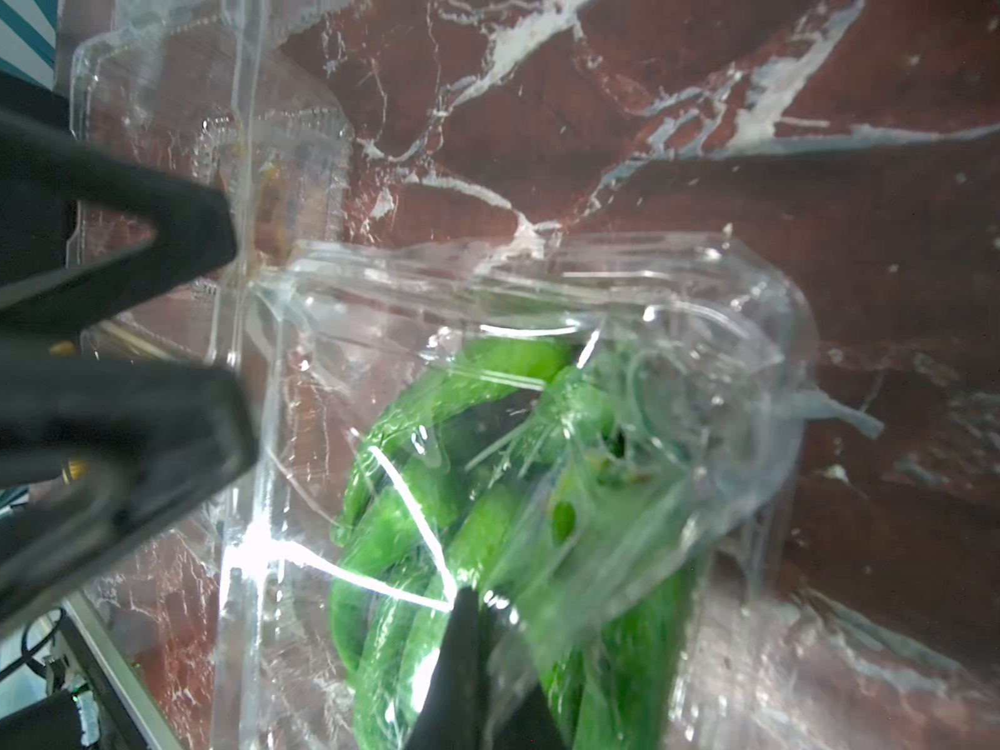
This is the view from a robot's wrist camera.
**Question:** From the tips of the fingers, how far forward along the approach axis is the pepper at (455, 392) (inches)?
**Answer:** 2.1in

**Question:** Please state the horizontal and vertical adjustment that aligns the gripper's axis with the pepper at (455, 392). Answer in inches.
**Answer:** 0.3in to the left / 0.9in up

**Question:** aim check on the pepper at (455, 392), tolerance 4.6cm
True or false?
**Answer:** true

